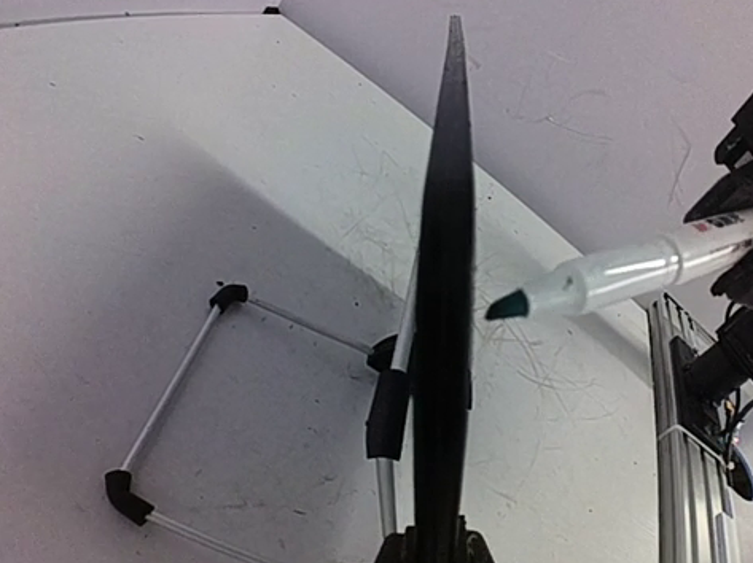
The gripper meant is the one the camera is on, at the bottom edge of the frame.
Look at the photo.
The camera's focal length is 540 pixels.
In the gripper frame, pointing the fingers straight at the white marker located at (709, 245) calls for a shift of 48 mm to the right and 54 mm up.
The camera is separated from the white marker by 89 mm.
